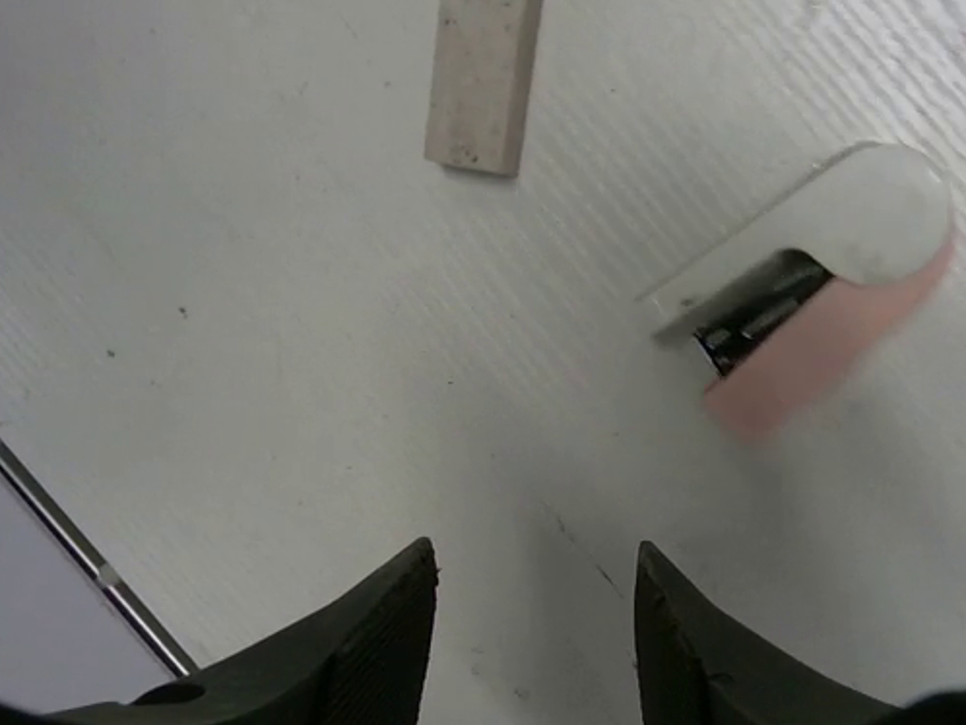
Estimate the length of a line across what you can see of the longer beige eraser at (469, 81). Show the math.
True size ≈ 2.3 cm
Endpoints: (431, 77), (531, 88)
Size in the image = √((531 - 431)² + (88 - 77)²) = 101 px
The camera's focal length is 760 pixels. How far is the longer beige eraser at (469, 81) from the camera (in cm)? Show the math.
Distance from the camera = focal length × true size / size in the image = 760 × 2.3 / 101 = 17.3 cm
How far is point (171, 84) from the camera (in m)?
0.206
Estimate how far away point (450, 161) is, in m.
0.179
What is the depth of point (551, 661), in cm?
23.0
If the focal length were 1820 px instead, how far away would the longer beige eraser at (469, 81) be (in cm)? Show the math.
Distance from the camera = focal length × true size / size in the image = 1820 × 2.3 / 101 = 41.4 cm
